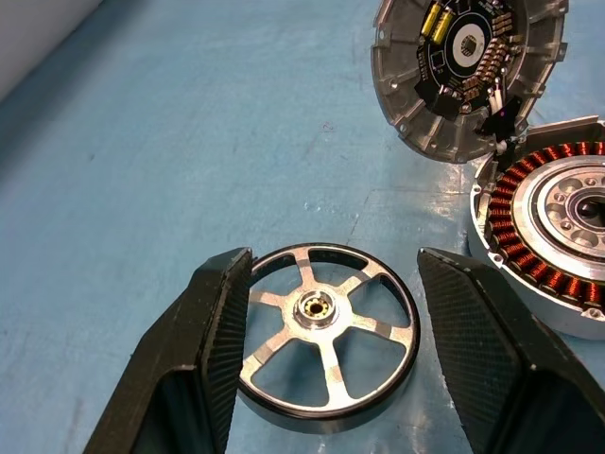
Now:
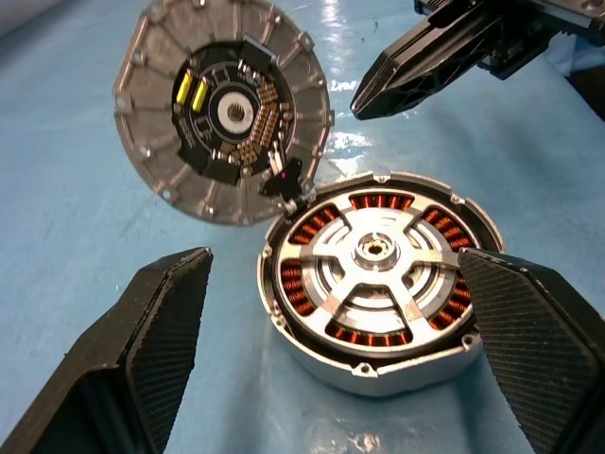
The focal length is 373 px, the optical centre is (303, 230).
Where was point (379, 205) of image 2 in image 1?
[599, 153]
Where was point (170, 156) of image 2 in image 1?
[409, 90]
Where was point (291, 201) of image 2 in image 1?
[502, 141]
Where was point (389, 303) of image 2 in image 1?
out of view
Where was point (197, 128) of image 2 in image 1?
[432, 61]
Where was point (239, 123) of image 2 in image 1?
[469, 57]
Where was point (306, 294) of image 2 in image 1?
[519, 235]
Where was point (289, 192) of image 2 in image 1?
[503, 131]
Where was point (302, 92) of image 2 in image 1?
[539, 22]
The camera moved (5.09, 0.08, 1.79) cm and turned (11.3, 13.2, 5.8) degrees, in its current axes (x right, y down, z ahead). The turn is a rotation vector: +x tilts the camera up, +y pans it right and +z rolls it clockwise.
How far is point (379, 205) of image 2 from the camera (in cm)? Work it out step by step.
Match in image 1: (599, 153)
Lens distortion: too large to triangulate
Depth by eye ≈ 16.6 cm
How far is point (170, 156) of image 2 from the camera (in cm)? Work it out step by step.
Match in image 1: (409, 90)
Lens distortion: small
With the camera's turn undone = (409, 90) rotated by (-11.3, -13.2, -5.8) degrees = (307, 168)
Shift in x = 307 - 170 = 137 px
Pixels from centre = 307 - 303 = 4 px
Depth = (focal length * move right - pixels from centre * move ahead) / shift = (373 * 5.09 - 4 * 1.79) / 137 = (1898.57 - 7.16) / 137 = 1891.41 / 137 = 13.8 cm
